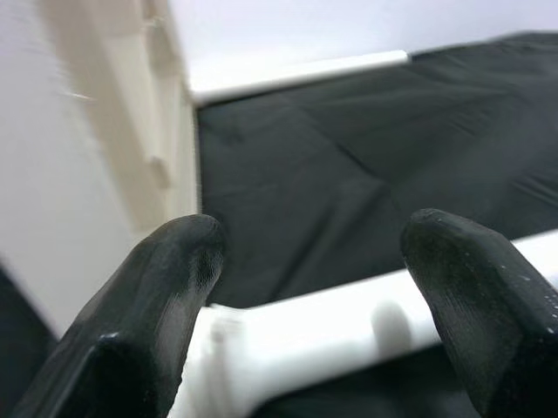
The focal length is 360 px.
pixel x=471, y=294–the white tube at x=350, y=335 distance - 86 mm
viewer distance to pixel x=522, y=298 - 60 mm
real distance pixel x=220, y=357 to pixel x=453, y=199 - 212 mm
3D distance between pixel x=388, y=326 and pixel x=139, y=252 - 114 mm
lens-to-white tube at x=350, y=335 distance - 147 mm
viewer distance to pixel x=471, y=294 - 70 mm
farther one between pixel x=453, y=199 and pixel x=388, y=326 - Pixel x=453, y=199
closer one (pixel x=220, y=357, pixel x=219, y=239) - Pixel x=219, y=239
